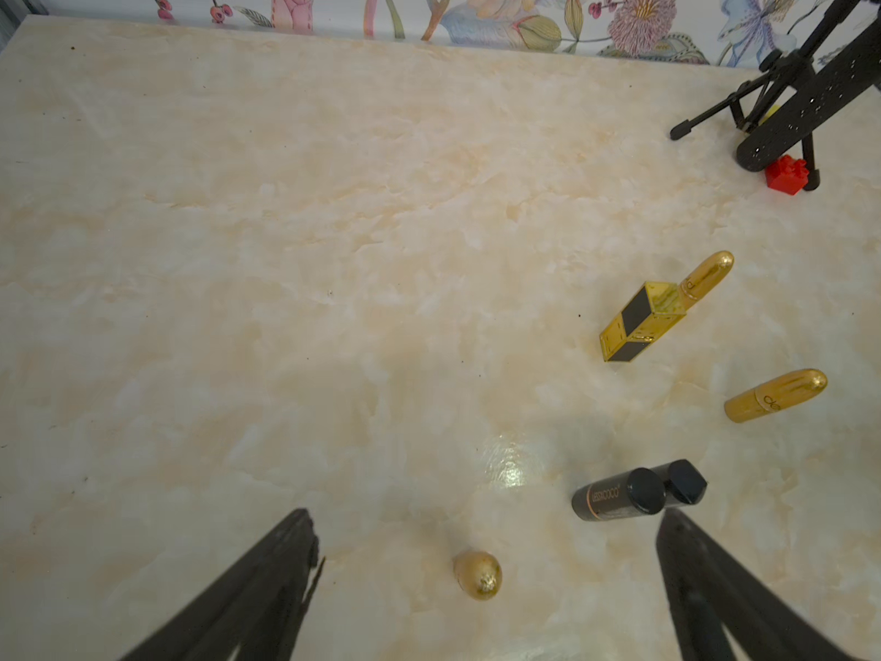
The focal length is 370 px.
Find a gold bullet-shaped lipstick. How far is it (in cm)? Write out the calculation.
Position in the image: (787, 391)
Opposite edges: (726, 412), (826, 376)
Size in the image = sqrt((826 - 726)^2 + (412 - 376)^2) = 106 px
Physical size: about 7.1 cm
Depth = focal length * physical size / size in the image = 370 * 7.1 / 106 = 24.8 cm
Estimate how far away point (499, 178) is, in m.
0.37
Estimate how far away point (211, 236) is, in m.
0.29
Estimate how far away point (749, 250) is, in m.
0.38
